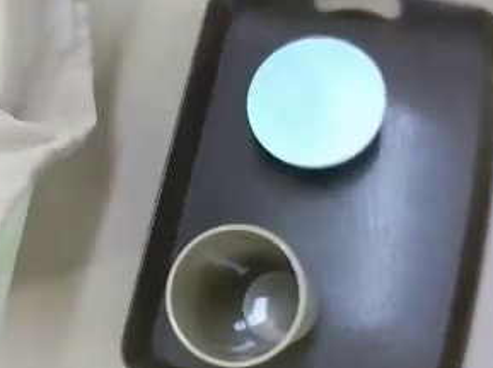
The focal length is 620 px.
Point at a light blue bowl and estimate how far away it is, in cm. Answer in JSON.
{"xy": [318, 96], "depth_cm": 49.1}
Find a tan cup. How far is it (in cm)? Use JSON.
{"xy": [237, 295], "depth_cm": 50.5}
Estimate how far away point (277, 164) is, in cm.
54.5
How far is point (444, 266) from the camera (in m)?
0.477
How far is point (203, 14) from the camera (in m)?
0.609
